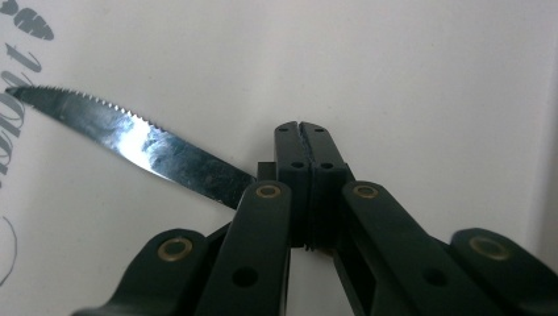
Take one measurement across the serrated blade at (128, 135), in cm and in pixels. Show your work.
Actual size: about 1.5 cm
Edges: (119, 154), (138, 117)
Apparent size = sqrt((138 - 119)^2 + (154 - 117)^2) = 42 px
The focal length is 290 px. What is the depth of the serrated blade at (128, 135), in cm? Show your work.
Depth = focal length * actual size / apparent size = 290 * 1.5 / 42 = 10.4 cm
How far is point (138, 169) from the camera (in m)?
0.104
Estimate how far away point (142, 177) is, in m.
0.104
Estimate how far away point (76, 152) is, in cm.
10.2
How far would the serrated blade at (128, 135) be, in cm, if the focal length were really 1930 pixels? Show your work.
Depth = focal length * actual size / apparent size = 1930 * 1.5 / 42 = 68.9 cm
